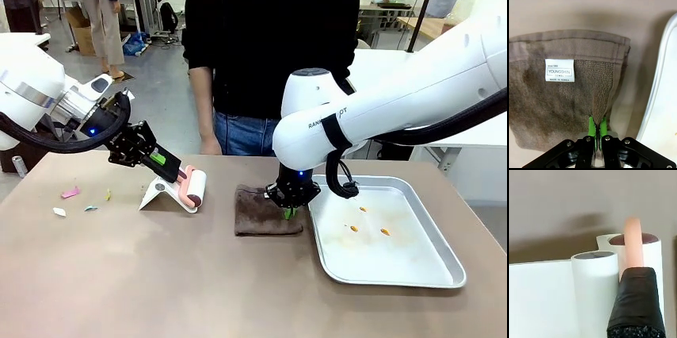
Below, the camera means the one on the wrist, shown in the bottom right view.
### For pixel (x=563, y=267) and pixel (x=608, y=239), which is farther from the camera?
pixel (x=608, y=239)

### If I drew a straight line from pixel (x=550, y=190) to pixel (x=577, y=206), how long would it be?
2.9 centimetres

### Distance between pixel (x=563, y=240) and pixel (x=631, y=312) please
14.8 centimetres

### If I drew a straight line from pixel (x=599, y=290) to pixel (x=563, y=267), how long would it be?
2.8 centimetres

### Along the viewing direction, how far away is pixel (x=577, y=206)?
25.2 centimetres

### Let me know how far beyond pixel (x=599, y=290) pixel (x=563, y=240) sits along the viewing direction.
8.8 centimetres

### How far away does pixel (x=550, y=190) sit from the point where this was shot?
23.4 centimetres

